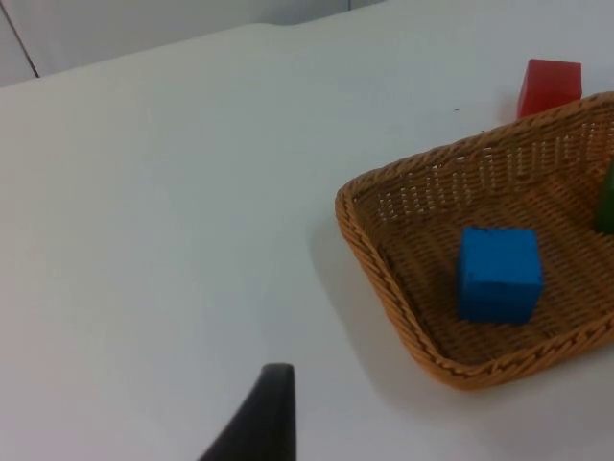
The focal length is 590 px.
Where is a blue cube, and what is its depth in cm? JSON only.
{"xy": [500, 279], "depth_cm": 39.9}
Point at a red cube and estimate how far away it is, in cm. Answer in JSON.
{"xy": [553, 82], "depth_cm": 54.7}
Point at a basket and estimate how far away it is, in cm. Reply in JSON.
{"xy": [531, 173], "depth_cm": 51.2}
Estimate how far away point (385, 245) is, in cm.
48.9
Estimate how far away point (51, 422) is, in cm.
42.1
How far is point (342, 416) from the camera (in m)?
0.408
